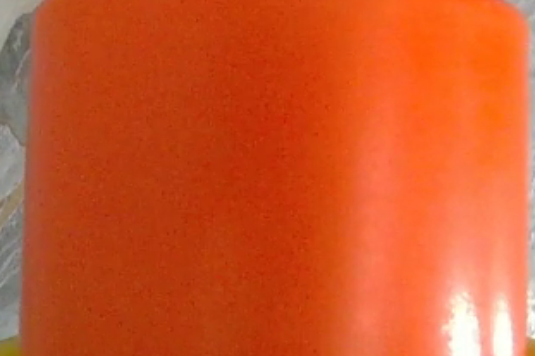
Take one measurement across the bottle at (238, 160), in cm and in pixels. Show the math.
True size ≈ 4.9 cm
Endpoints: (28, 159), (527, 162)
Size in the image = sqrt((527 - 28)^2 + (162 - 159)^2) = 499 px
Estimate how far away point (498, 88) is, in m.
0.064
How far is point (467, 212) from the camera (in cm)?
6.0
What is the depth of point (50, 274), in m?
0.061
